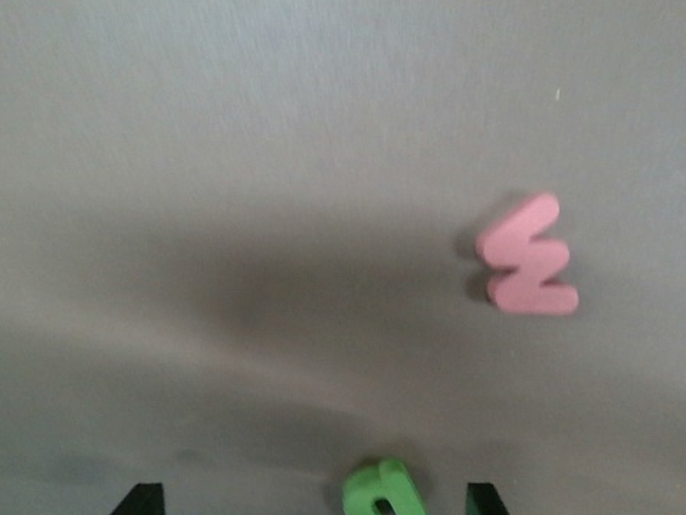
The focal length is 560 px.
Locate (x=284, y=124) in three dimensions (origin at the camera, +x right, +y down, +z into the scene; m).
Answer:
(-0.016, -0.036, 0.152)

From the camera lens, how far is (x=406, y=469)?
177mm

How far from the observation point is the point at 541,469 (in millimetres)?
180

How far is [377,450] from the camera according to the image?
0.575ft

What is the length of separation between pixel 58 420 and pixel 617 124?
0.609ft

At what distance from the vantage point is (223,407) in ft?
0.555

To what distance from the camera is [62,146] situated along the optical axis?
0.150 m

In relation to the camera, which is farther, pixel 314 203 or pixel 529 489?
pixel 529 489

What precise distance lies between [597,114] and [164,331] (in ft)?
0.453

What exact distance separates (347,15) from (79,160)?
81 millimetres

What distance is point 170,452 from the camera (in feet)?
0.562

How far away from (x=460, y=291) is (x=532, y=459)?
0.064 m

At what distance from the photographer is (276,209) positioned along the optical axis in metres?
0.157

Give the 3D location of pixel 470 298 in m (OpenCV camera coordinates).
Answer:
(0.038, 0.012, 0.166)

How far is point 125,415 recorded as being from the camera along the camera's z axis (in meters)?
0.168

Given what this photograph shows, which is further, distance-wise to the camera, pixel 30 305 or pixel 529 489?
pixel 529 489

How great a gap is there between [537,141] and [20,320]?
15.5cm

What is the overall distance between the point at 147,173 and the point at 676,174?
15.0 cm

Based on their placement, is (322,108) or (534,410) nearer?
(322,108)

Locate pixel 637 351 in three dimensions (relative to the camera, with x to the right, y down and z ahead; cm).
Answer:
(9.3, 3.0, 17.3)

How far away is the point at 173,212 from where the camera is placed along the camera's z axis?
15.6 centimetres
